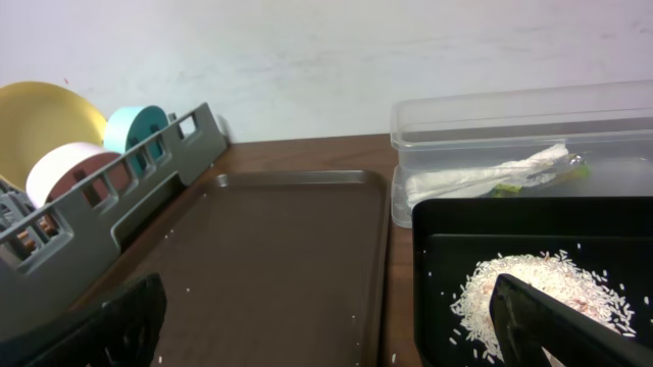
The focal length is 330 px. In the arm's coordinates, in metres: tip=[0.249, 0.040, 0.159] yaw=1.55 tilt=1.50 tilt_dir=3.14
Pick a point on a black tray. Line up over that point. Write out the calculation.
Black tray: at (465, 228)
Spot straight below the gripper: below the picture
Gap right in the picture ≈ 0.119 m
Gap up in the picture ≈ 0.215 m
Picture right, in the arm's axes = (cos(yaw), sin(yaw)) = (cos(1.55), sin(1.55)) = (0.021, 1.000)
Picture up, in the arm's axes = (-sin(yaw), cos(yaw)) = (-1.000, 0.021)
Move = gap right × picture right + gap up × picture up = 0.119 × (0.021, 1.000) + 0.215 × (-1.000, 0.021) = (-0.213, 0.124) m
New position = tip + move = (0.249, 0.040) + (-0.213, 0.124) = (0.036, 0.164) m
Distance to move = √((-0.213)² + 0.124²) = 0.246 m
Lined up before moving (within 0.02 m)? 0.246 ≥ 0.02, so no
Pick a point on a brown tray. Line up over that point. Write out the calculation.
Brown tray: at (266, 259)
Spot straight below the gripper: below the picture
Gap right in the picture ≈ -0.096 m
Gap up in the picture ≈ 0.211 m
Picture right, in the arm's axes = (cos(yaw), sin(yaw)) = (cos(1.55), sin(1.55)) = (0.021, 1.000)
Picture up, in the arm's axes = (-sin(yaw), cos(yaw)) = (-1.000, 0.021)
Move = gap right × picture right + gap up × picture up = -0.096 × (0.021, 1.000) + 0.211 × (-1.000, 0.021) = (-0.213, -0.092) m
New position = tip + move = (0.249, 0.040) + (-0.213, -0.092) = (0.036, -0.052) m
Distance to move = √((-0.213)² + (-0.092)²) = 0.232 m
Lined up before moving (within 0.02 m)? 0.232 ≥ 0.02, so no
